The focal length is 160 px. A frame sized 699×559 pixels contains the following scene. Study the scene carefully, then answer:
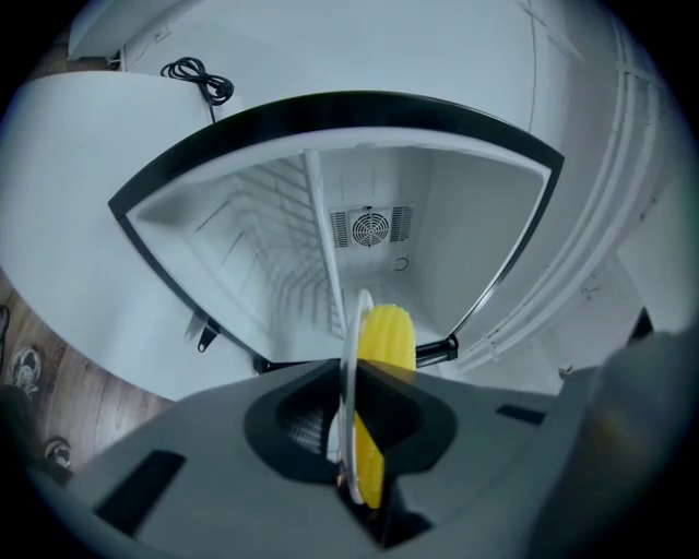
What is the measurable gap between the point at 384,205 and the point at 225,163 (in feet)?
0.97

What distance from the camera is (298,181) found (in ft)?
0.86

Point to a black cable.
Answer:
(198, 79)

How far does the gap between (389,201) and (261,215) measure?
25.8 cm

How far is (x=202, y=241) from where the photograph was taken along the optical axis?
0.17 meters

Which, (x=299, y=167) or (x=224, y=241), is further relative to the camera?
(x=299, y=167)

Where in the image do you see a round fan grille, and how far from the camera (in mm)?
(371, 229), 343 mm

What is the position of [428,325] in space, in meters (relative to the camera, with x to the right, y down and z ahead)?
(0.193, 0.112, 0.366)

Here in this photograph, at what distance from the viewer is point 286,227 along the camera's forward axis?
32.4 cm

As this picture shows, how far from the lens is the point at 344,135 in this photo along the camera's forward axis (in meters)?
0.08

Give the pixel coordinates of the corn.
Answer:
[384, 343]

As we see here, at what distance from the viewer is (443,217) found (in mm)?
283

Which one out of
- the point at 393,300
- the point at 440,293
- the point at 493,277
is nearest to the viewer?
the point at 493,277

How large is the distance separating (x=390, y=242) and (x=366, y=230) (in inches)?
2.93

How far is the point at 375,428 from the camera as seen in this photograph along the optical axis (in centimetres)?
7.8

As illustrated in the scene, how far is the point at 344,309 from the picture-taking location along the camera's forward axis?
41.4 cm

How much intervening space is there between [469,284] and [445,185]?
0.604 ft

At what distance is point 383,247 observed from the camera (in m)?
0.39

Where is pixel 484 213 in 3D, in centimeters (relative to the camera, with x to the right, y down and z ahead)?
(19.4, -9.5, 18.7)
